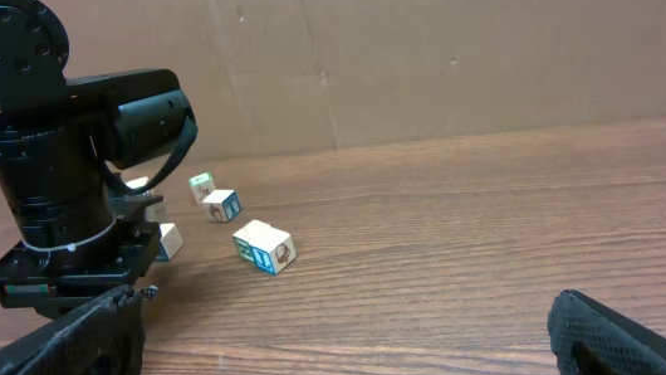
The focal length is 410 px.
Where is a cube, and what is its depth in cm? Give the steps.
Position in the image: (221, 204)
Endpoints: (202, 205), (240, 205)
Apparent size = 240 - 202 = 38 px
True size ≈ 4.6 cm
Distance = focal length · true size / apparent size = 410 · 4.6 / 38 = 49.6 cm
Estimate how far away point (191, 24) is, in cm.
60.8
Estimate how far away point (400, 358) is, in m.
0.293
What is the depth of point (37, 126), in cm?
25.9
